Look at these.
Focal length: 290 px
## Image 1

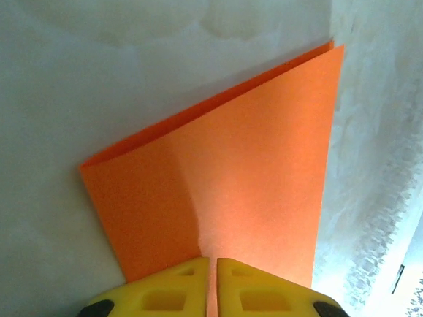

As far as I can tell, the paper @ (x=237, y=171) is 9 cm from the camera.
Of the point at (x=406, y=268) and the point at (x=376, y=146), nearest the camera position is the point at (x=376, y=146).
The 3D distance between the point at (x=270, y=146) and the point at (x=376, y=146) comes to 13 cm.
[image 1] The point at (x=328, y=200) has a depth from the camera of 16 cm.
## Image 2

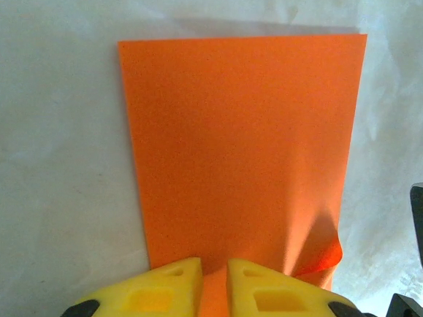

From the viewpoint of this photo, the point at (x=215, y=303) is 10 cm away.
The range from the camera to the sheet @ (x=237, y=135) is 9 cm.
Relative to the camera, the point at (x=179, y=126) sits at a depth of 8 cm.
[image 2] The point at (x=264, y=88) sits 9 cm from the camera.
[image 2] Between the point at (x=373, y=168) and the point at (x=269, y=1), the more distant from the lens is the point at (x=373, y=168).
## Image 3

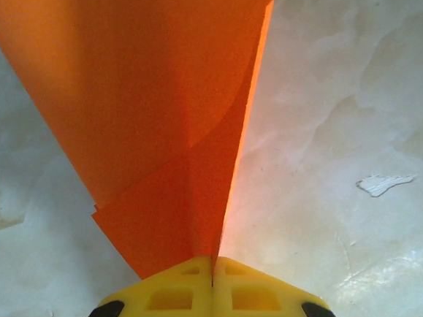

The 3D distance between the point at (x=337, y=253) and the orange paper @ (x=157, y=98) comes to 8 cm.
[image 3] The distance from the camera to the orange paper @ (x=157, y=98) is 10 cm.
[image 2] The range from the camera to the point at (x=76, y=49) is 6 cm.
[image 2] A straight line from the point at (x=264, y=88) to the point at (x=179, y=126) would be 3 cm long.
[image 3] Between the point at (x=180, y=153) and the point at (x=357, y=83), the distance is 6 cm.
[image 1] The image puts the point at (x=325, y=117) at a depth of 12 cm.
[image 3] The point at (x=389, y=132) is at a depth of 9 cm.
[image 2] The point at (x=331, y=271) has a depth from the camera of 15 cm.
